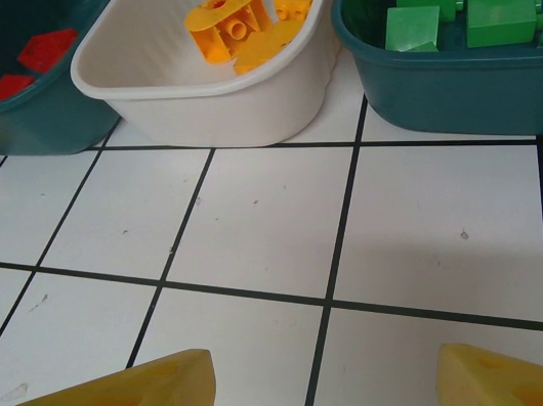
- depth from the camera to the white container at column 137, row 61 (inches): 12
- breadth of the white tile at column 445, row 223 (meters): 0.09
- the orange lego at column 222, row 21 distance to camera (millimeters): 298
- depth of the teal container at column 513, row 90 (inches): 7
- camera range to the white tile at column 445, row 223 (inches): 8
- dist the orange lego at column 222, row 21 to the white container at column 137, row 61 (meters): 0.07
